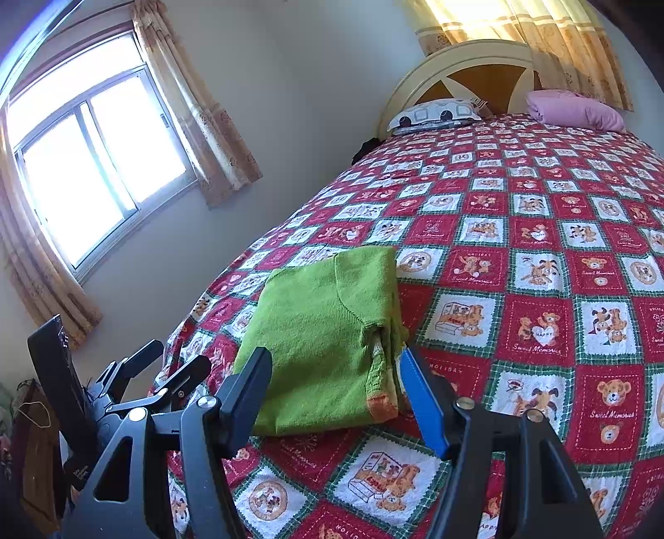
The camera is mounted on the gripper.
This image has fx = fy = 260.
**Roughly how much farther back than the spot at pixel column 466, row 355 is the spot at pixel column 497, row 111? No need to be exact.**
I'd say 34 inches.

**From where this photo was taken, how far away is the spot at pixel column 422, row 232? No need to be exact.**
Around 17 inches.

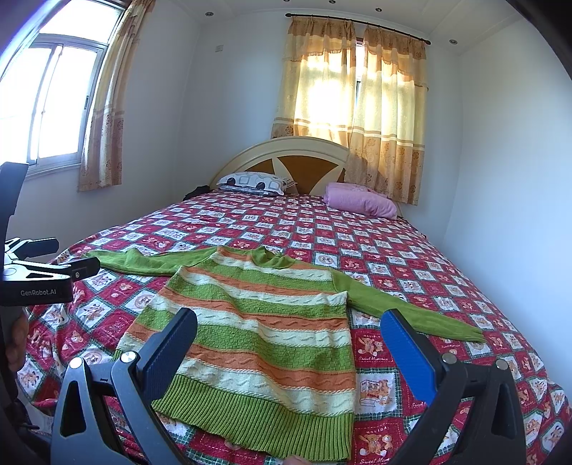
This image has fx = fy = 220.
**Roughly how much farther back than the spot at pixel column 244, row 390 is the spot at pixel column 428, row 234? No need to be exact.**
I'd say 69 inches.

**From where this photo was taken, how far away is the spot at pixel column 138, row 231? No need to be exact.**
Around 29 inches.

